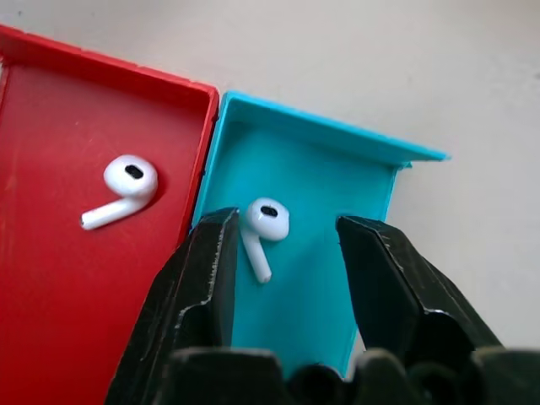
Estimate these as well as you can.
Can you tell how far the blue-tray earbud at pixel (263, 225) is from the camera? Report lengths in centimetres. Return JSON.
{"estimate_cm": 11.0}
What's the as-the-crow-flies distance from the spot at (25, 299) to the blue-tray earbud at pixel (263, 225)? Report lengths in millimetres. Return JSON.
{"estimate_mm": 88}
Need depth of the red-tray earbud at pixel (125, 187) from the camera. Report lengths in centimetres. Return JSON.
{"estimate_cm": 10.6}
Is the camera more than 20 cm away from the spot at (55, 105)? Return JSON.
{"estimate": false}
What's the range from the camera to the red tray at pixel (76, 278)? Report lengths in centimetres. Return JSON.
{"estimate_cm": 11.6}
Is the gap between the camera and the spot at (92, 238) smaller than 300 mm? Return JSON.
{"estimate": true}
